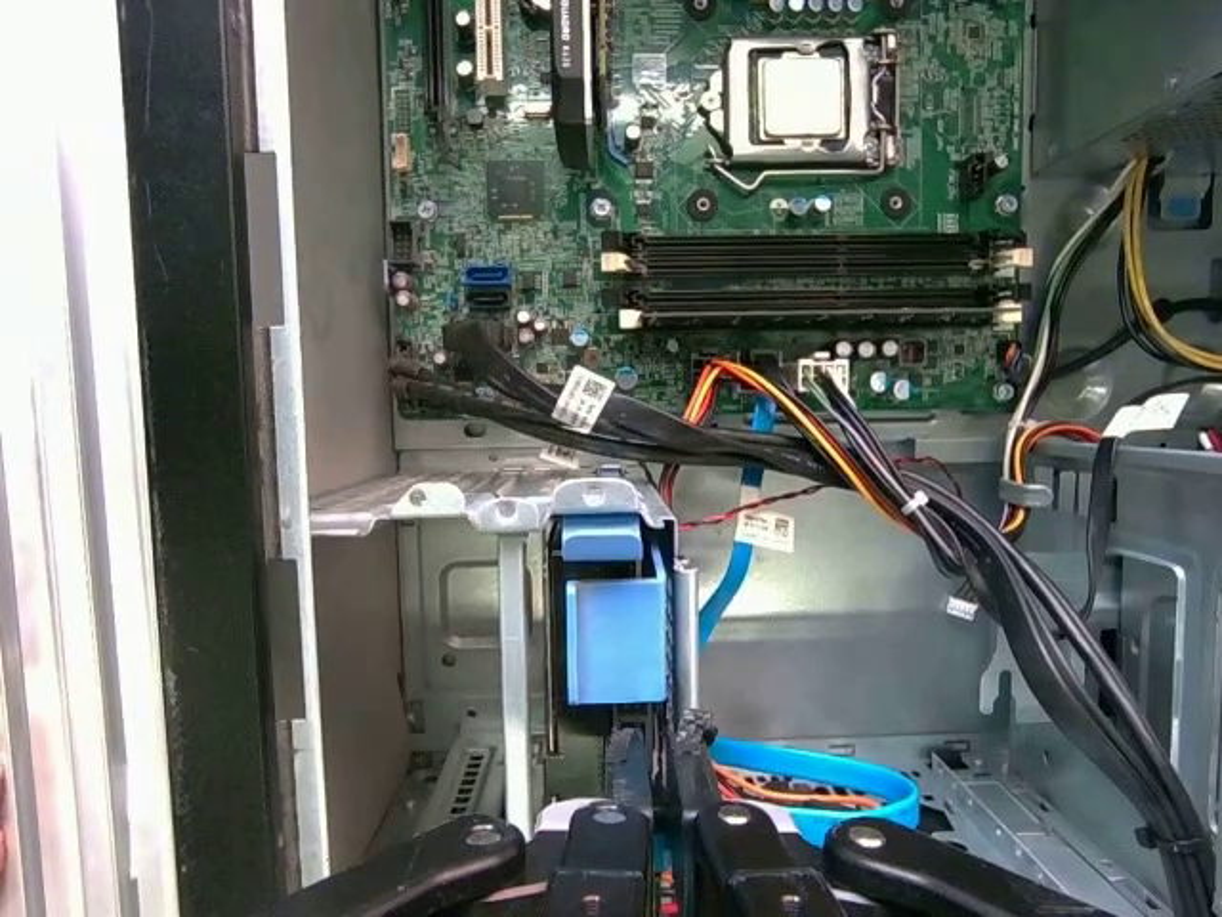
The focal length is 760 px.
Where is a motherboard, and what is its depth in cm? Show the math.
Location: (652, 190)
Opposite edges: (388, 205), (1020, 205)
Size in the image = 1020 - 388 = 632 px
Real size: about 24.1 cm
Depth = focal length * real size / size in the image = 760 * 24.1 / 632 = 29.0 cm
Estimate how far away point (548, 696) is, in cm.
16.3
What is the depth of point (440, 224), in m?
0.29
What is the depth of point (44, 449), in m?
0.31
